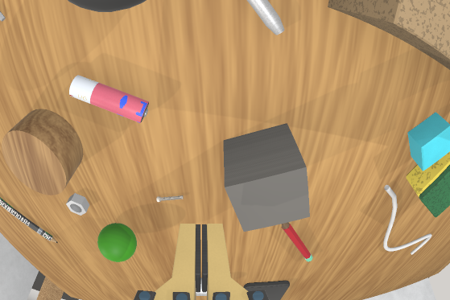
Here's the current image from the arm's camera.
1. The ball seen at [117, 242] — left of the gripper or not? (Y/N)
Y
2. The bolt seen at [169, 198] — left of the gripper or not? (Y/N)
Y
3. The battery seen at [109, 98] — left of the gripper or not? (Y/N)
Y
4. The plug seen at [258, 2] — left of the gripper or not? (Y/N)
N
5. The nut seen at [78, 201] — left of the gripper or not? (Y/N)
Y
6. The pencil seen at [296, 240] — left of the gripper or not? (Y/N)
N
